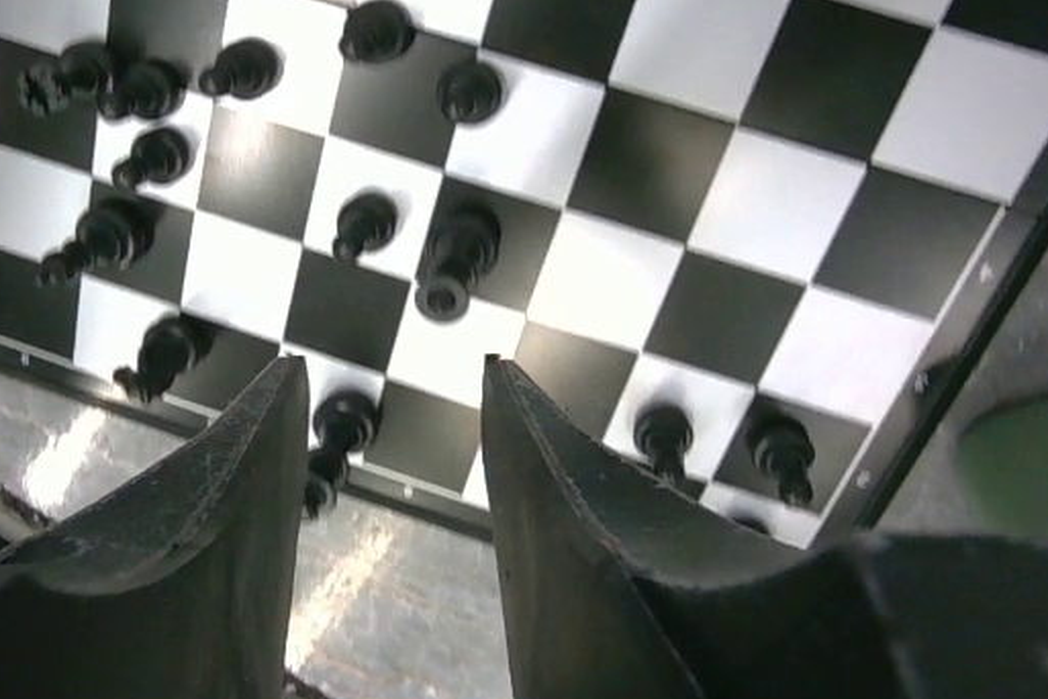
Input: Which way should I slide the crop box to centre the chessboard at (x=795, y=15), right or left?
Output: right
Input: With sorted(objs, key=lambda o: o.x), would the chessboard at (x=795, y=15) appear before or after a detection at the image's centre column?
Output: after
